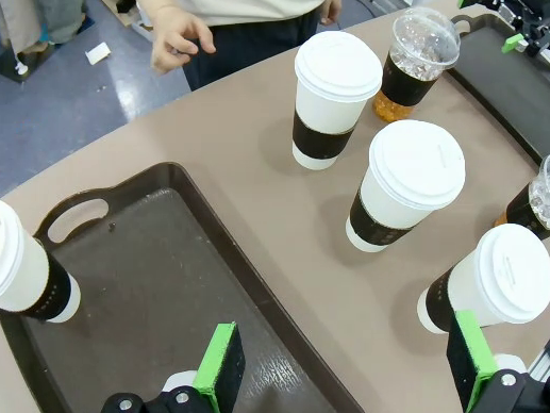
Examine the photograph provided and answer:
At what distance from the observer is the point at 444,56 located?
0.410m

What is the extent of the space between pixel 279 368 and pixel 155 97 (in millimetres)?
1506

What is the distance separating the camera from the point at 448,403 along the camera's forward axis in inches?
14.92

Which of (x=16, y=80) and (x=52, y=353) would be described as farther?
(x=16, y=80)

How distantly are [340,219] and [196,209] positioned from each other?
176 millimetres

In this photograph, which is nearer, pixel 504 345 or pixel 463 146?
pixel 504 345

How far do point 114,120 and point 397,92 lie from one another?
1.394 metres

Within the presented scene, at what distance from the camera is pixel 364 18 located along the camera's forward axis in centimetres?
208.2

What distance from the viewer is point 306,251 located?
1.473 feet

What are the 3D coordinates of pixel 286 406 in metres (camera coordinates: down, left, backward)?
(0.209, -0.011, -0.368)

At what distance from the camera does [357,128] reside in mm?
534

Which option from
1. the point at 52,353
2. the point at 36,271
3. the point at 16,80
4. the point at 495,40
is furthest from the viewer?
the point at 16,80

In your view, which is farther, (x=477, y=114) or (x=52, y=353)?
(x=477, y=114)

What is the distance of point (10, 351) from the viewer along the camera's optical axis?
361 millimetres

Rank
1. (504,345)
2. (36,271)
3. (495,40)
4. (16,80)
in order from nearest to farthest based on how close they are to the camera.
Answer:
1. (36,271)
2. (504,345)
3. (495,40)
4. (16,80)

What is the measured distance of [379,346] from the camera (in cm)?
40.7

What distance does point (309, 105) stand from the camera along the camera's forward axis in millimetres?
388

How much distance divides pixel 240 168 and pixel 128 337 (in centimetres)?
24.8

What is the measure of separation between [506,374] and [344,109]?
1.062 feet

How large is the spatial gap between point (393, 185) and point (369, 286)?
16.9 cm

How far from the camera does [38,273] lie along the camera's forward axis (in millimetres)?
293

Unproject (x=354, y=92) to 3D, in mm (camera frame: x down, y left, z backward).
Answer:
(-109, -75, -351)

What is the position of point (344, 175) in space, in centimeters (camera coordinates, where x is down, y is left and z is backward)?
(-4.1, -9.0, -49.9)
